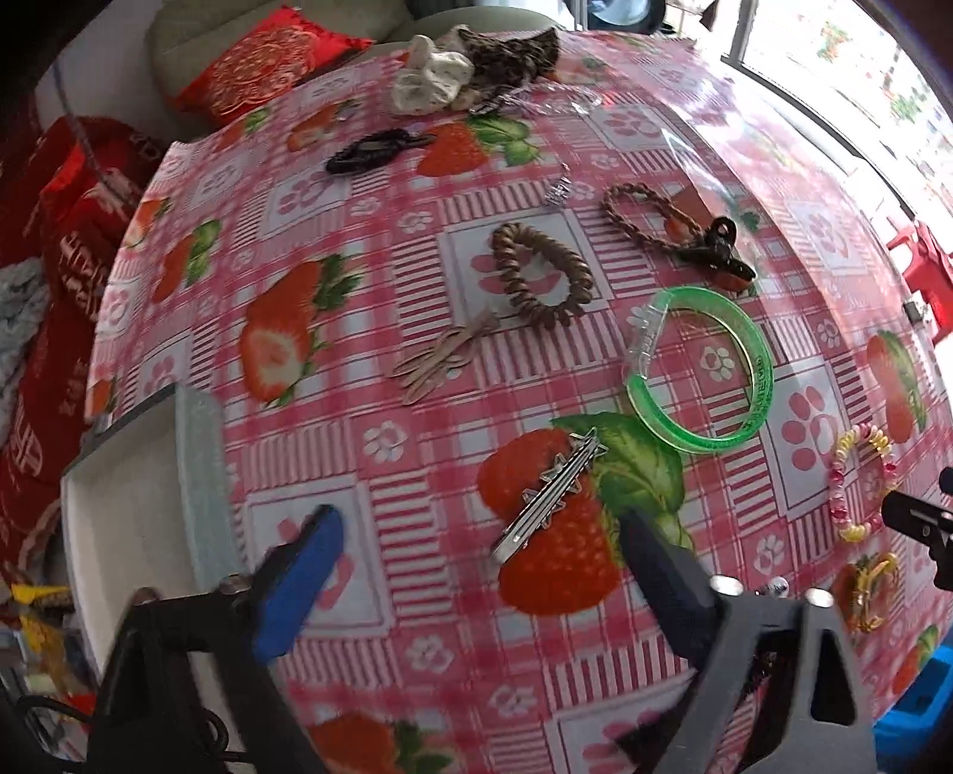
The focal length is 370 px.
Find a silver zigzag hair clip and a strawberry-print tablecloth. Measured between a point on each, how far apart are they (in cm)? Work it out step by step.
Silver zigzag hair clip: pixel (554, 489), depth ≈ 13.9 cm
Strawberry-print tablecloth: pixel (334, 465), depth ≈ 15.5 cm
Offset in the image plane ≈ 9.5 cm
Depth offset = 15.5 - 13.9 = 1.6 cm
Total distance = sqrt(offset in the image plane^2 + depth offset^2) = sqrt(9.5^2 + 1.6^2) = 9.6 cm
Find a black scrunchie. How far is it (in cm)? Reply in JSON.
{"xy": [370, 152], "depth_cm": 20.7}
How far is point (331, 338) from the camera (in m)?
0.17
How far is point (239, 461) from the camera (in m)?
0.16
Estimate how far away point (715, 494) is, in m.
0.13
